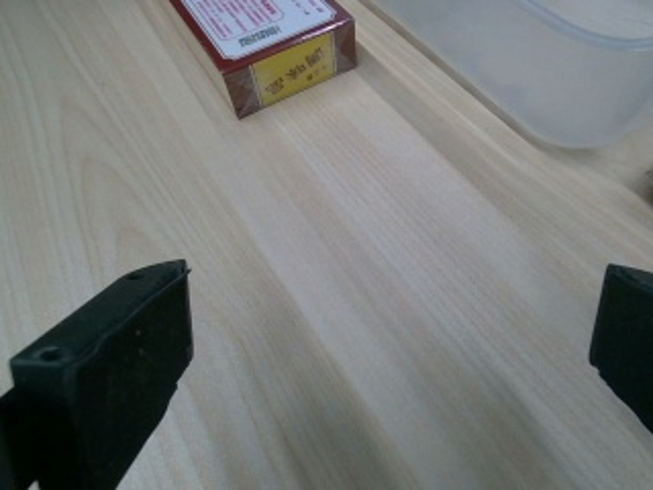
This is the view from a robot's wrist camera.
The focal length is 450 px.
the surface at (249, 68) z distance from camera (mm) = 172
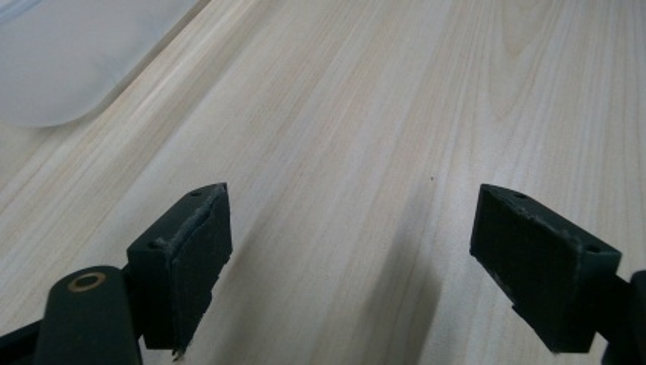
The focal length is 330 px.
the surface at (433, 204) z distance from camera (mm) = 129
